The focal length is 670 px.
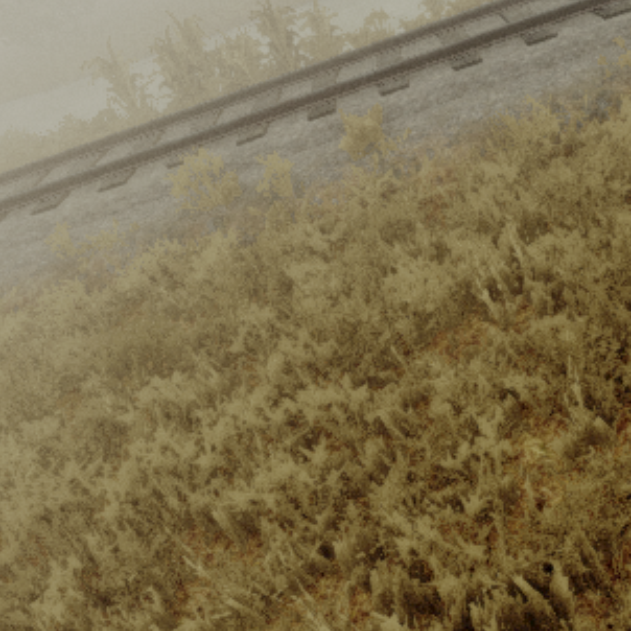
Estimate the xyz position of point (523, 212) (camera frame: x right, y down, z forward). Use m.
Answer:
(1.79, -0.89, 5.45)

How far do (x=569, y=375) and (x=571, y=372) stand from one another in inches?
8.3

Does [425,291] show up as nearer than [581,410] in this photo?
No

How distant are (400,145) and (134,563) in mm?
4841

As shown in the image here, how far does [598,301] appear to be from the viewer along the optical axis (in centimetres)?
408

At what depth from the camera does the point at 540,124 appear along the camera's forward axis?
6.20 meters

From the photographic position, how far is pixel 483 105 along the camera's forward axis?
712cm

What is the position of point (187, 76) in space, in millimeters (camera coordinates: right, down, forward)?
(-2494, -4816, 13315)

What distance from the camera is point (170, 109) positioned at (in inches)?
552

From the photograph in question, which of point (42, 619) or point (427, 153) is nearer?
point (42, 619)

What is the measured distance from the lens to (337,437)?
15.0ft

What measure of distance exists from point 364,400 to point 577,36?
5.72 metres

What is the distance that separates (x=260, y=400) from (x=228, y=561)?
3.09 feet

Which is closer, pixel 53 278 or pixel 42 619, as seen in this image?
pixel 42 619

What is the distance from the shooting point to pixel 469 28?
939 centimetres

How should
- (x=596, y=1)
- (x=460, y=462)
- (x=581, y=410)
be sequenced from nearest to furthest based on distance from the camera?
(x=581, y=410) → (x=460, y=462) → (x=596, y=1)

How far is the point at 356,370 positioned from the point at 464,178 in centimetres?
259

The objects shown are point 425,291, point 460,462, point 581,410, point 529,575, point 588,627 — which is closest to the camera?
point 588,627

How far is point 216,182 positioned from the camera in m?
8.38

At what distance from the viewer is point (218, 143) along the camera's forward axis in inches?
362

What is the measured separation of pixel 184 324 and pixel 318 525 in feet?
11.3

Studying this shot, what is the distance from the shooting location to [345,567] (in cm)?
381
